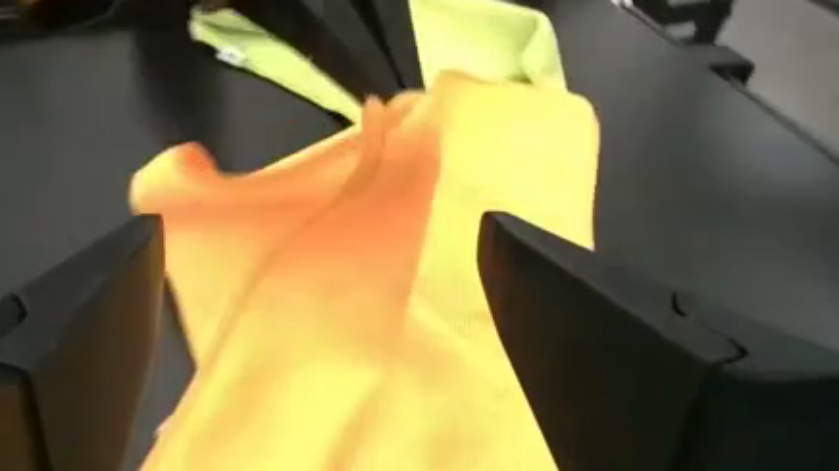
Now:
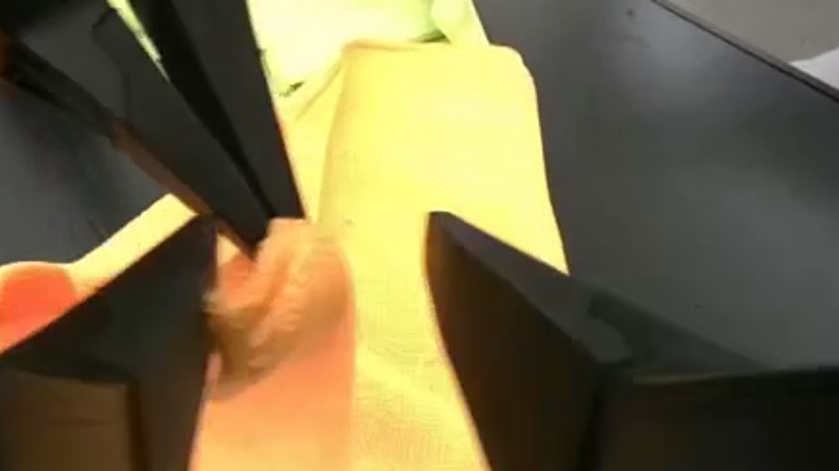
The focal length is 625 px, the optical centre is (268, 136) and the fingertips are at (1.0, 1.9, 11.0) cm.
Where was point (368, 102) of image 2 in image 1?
[453, 120]
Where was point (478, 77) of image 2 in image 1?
[550, 115]
